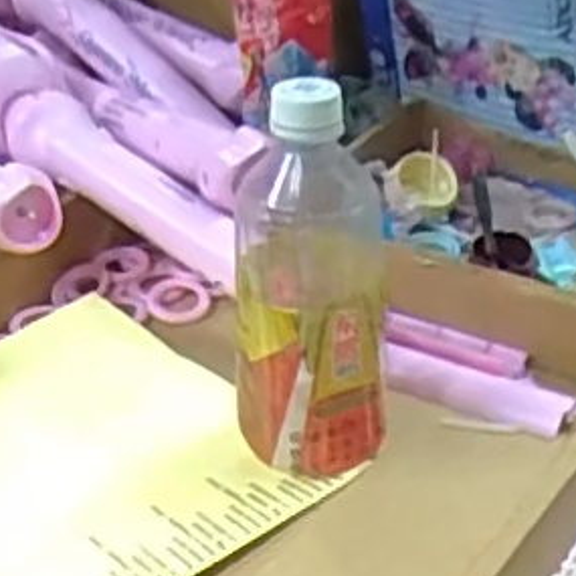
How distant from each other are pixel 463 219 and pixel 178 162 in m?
0.199

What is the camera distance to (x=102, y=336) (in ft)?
2.192

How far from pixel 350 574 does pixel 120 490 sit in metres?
0.117

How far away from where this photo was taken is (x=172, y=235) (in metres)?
0.712

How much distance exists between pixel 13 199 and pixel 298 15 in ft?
0.746

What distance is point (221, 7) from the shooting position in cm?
106.5

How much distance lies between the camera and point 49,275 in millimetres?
726

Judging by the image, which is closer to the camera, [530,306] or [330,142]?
[330,142]

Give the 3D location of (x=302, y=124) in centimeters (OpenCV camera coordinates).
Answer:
(0.6, -6.8, 51.0)

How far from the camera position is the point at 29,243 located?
0.678 m

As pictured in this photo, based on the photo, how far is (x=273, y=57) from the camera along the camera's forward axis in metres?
0.774

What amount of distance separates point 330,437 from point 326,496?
0.029 metres

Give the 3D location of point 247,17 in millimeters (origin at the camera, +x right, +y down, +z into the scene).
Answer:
(-25, -170, 782)

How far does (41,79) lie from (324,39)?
0.179 metres

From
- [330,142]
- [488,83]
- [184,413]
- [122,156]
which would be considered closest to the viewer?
[330,142]

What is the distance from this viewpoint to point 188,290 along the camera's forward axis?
73.6cm

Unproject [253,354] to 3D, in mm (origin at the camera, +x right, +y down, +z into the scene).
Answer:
(-16, 32, 561)

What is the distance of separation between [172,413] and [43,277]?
0.152 meters

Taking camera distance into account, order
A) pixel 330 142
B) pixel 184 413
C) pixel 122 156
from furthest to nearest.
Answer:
pixel 122 156 → pixel 184 413 → pixel 330 142

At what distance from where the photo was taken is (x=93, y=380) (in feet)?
2.097

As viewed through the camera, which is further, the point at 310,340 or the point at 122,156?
the point at 122,156

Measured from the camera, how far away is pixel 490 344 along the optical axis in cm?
64.9

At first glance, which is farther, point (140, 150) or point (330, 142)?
point (140, 150)
